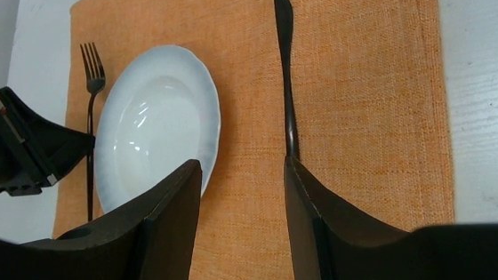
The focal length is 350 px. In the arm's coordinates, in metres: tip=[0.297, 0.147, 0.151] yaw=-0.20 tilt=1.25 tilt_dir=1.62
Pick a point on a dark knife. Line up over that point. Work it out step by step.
Dark knife: at (285, 74)
Spot straight below the gripper: (348, 187)
Error right in the picture: about -0.041 m
Error up in the picture: about 0.092 m
Picture right, in the arm's axes = (cos(yaw), sin(yaw)) = (cos(-0.20), sin(-0.20)) = (0.980, -0.199)
Picture up, in the arm's axes = (-sin(yaw), cos(yaw)) = (0.199, 0.980)
Move = error right * picture right + error up * picture up = -0.041 * (0.980, -0.199) + 0.092 * (0.199, 0.980) = (-0.022, 0.098) m
Goal = tip + move = (0.297, 0.147) + (-0.022, 0.098) = (0.275, 0.245) m
Distance to move = sqrt((-0.022)^2 + 0.098^2) = 0.100 m
Lined up before the move (within 0.02 m)? 0.100 >= 0.02, so no
